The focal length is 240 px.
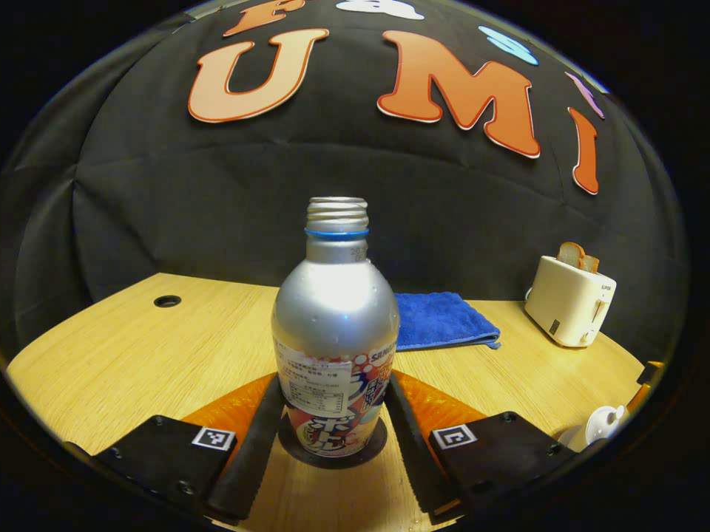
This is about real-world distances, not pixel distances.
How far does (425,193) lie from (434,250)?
0.144 metres

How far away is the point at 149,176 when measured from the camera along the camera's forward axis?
0.389 meters

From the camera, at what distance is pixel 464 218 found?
477mm

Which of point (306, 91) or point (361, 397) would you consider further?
point (306, 91)

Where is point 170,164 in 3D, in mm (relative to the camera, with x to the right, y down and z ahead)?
(-436, -287, 391)

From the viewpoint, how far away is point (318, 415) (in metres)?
0.099

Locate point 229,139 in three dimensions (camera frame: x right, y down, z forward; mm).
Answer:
(-262, -318, 391)

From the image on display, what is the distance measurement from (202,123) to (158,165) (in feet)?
0.548

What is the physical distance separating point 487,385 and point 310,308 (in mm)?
284

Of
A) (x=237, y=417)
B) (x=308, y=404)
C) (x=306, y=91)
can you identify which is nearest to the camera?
(x=237, y=417)

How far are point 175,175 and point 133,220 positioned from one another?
0.680 feet

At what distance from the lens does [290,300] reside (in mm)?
91

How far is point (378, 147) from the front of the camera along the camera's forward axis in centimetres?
42.8

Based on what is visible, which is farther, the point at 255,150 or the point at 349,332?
the point at 255,150

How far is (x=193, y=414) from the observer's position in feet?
0.224

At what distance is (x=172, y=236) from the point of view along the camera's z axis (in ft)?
1.519

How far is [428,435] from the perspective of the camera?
0.070 m

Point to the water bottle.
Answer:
(335, 332)
